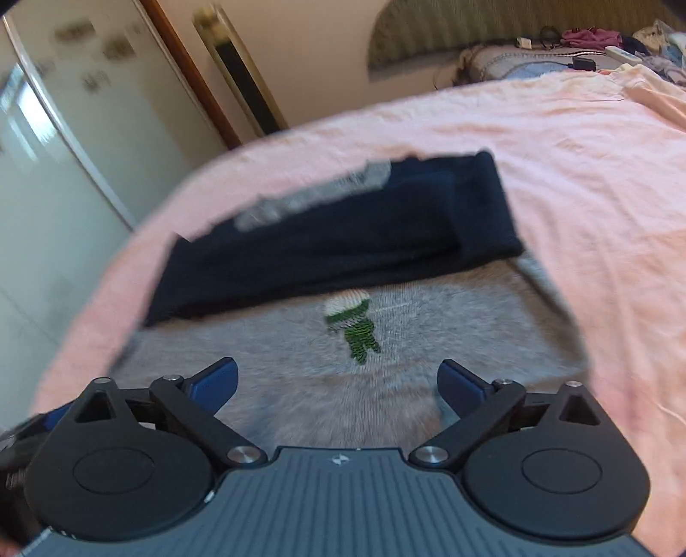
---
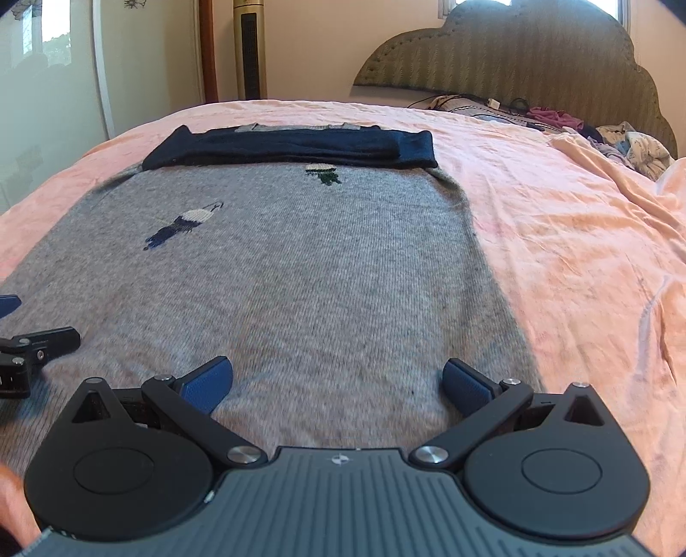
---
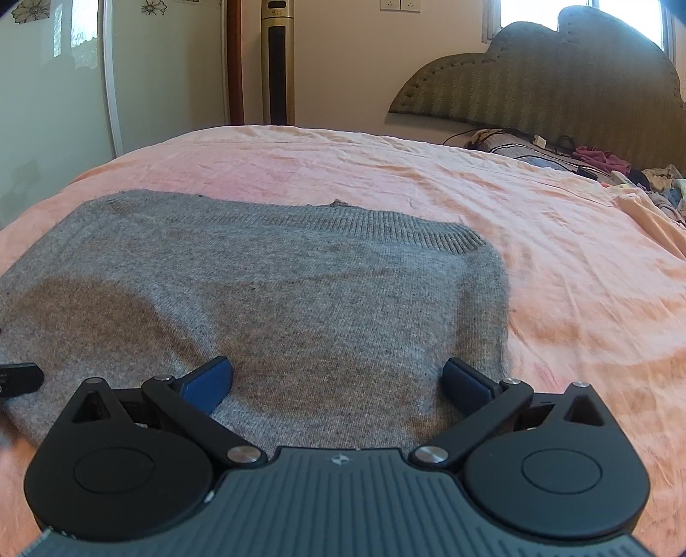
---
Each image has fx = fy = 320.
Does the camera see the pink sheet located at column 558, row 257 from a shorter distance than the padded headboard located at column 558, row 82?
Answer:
Yep
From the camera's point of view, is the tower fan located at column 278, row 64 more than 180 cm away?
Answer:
Nope
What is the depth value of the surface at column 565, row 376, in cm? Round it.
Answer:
14 cm
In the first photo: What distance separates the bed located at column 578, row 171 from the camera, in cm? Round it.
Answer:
22 cm
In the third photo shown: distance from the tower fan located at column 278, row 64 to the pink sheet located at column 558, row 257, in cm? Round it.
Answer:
120 cm
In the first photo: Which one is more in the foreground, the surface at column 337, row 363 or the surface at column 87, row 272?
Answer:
The surface at column 337, row 363
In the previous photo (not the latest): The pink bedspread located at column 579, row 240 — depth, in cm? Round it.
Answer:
23 cm
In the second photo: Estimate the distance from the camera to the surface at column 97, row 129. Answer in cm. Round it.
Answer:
69 cm
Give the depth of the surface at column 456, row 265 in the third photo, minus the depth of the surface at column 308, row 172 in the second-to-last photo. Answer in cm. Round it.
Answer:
-12 cm
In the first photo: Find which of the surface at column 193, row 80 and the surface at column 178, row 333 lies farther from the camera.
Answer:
The surface at column 193, row 80
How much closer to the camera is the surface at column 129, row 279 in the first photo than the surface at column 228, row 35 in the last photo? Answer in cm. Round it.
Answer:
62 cm
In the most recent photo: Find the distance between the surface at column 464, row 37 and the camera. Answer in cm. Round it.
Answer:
92 cm
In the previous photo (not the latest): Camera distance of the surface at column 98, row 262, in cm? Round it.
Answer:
20 cm
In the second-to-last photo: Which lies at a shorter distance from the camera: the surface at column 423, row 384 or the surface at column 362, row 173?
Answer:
The surface at column 423, row 384
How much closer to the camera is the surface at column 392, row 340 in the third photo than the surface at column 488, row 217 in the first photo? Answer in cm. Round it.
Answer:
7 cm
